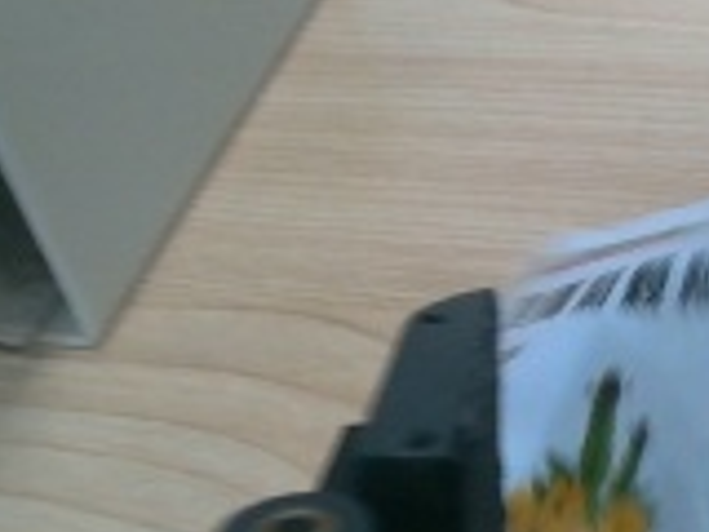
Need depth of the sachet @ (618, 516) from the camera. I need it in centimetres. About 8.9cm from the camera.
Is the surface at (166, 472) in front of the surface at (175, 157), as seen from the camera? Yep
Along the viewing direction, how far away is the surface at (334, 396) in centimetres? 16.5cm.
